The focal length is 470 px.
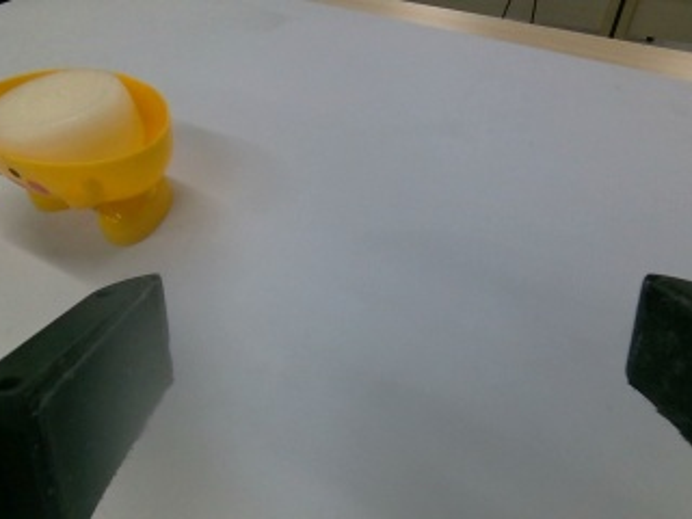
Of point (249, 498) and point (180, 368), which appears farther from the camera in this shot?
point (180, 368)

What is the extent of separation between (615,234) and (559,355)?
0.249ft

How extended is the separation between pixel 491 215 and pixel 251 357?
13.4cm

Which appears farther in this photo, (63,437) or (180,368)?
(180,368)

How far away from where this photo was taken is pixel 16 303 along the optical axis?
22.3 centimetres

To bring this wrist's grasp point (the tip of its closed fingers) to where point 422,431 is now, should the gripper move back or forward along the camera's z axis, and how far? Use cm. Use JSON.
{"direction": "forward", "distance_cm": 5.4}

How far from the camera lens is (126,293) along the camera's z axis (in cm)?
8.4

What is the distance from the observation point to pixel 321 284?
0.214 meters

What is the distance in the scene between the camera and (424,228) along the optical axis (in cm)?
23.1

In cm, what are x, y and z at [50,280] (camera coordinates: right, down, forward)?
(-14.5, 1.0, 23.2)

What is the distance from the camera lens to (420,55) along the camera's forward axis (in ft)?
1.145

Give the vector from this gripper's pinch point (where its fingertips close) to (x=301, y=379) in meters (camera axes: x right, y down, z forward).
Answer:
(-0.028, 0.040, 0.071)

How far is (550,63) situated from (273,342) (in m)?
0.274

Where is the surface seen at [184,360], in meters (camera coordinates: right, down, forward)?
(-0.066, 0.041, 0.194)

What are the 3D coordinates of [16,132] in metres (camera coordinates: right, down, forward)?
(-0.147, -0.056, 0.210)

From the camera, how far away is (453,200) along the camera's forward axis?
0.243 metres

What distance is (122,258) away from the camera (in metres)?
0.237

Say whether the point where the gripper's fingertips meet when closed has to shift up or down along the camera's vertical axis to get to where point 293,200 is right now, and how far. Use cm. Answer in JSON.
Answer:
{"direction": "up", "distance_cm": 3.8}

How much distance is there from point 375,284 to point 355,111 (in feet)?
0.468

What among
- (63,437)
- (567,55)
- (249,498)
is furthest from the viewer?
(567,55)

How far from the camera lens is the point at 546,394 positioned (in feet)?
0.560

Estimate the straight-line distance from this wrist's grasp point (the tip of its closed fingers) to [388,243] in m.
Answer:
0.116

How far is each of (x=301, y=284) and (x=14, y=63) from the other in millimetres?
368

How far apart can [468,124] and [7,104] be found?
24.2cm

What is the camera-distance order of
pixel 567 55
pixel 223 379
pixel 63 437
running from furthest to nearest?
pixel 567 55 → pixel 223 379 → pixel 63 437

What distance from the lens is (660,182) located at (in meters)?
0.238
